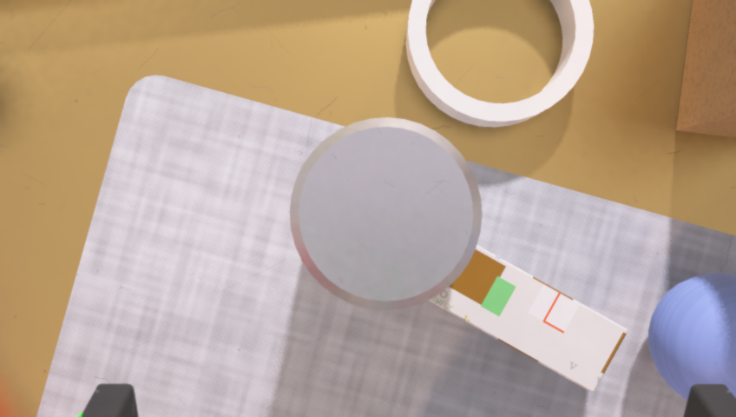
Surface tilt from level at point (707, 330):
39°
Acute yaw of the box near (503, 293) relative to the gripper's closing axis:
29°
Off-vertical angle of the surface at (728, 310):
52°
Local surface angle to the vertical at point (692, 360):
40°
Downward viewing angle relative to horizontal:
89°
